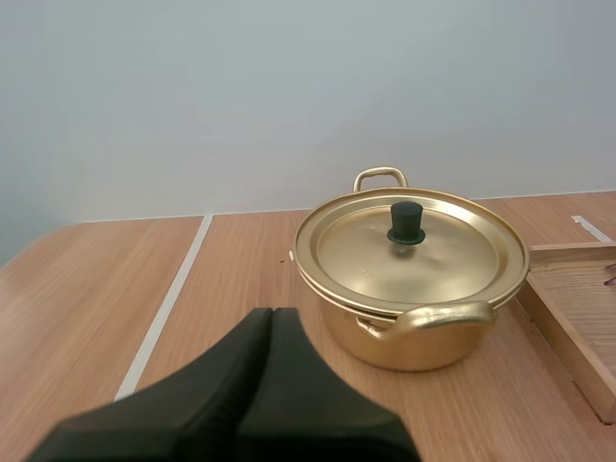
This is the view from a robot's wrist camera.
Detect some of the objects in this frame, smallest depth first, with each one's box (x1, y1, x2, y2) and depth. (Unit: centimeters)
1. gold pot with lid: [294, 167, 529, 371], 24.7 cm
2. wooden tray: [518, 243, 616, 424], 31.5 cm

